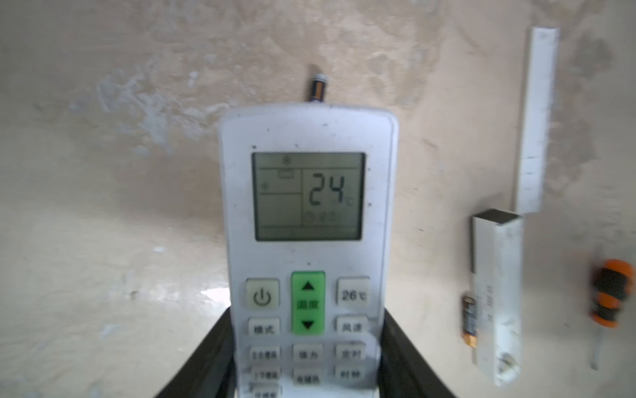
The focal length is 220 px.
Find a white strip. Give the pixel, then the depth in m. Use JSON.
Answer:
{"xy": [537, 120], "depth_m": 0.200}

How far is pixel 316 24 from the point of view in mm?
138

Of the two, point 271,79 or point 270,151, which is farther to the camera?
point 271,79

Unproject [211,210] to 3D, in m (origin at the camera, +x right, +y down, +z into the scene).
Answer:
(-0.057, 0.010, 0.135)

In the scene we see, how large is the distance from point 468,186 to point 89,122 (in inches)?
10.38

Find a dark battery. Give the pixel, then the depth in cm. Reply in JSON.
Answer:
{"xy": [318, 87], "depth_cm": 13.4}

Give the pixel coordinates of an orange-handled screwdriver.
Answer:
(608,296)

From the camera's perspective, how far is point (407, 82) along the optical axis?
0.527 ft

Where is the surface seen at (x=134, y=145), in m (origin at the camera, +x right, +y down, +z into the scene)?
(-0.092, -0.024, 0.120)

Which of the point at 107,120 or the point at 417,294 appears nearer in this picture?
the point at 107,120

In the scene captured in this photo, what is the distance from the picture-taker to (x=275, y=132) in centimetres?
6.3

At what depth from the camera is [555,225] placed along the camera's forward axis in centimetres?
23.2

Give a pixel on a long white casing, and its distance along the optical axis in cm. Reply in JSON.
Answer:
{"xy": [496, 292], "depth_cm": 18.6}

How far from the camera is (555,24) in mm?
193

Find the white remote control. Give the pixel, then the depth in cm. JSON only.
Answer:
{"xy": [308, 193], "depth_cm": 6.7}

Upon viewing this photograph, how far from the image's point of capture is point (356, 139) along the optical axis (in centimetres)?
6.5

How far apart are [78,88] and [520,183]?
329mm

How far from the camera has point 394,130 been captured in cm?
6.5

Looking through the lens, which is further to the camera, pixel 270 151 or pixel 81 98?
pixel 81 98

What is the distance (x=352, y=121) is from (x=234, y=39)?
0.337 ft

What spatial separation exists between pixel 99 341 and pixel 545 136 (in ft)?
1.233

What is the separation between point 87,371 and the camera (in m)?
0.129
